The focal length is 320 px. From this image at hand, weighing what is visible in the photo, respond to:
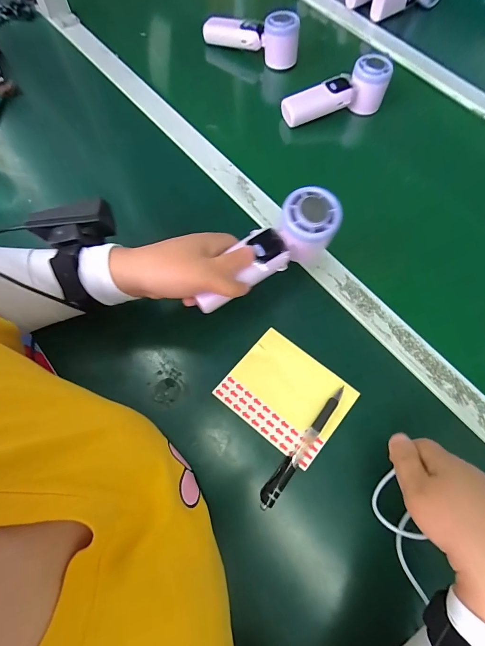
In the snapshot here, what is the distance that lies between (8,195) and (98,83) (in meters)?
0.306

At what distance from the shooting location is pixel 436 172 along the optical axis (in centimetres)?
60.9

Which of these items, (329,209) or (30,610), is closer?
(30,610)

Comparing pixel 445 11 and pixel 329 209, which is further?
pixel 445 11

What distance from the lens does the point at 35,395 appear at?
0.218 meters

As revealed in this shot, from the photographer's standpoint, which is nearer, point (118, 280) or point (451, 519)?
point (451, 519)

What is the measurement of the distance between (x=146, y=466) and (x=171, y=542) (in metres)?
0.053

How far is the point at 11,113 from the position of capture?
78.3 centimetres

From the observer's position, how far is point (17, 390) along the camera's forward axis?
0.693ft

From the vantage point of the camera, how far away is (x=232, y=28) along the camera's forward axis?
0.604m

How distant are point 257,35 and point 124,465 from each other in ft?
2.251

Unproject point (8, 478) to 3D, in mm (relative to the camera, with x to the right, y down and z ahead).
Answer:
(-127, 87, 168)

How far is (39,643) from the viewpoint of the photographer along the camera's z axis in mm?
130

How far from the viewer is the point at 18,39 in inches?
25.39

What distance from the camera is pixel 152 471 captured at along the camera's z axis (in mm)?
222

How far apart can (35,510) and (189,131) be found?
0.535 metres

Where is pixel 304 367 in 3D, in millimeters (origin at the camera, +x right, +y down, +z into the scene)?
(69, 53, 339)

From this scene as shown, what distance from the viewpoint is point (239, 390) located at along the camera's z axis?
0.327 m

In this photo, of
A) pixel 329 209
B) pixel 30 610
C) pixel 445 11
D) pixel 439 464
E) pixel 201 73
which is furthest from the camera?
pixel 201 73

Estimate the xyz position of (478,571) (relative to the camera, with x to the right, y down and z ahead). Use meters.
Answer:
(0.140, 0.149, 0.167)

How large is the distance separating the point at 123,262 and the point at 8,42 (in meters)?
0.663

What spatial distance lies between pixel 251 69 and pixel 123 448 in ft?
2.278

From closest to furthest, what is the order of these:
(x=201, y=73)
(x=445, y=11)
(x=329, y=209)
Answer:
(x=329, y=209), (x=445, y=11), (x=201, y=73)
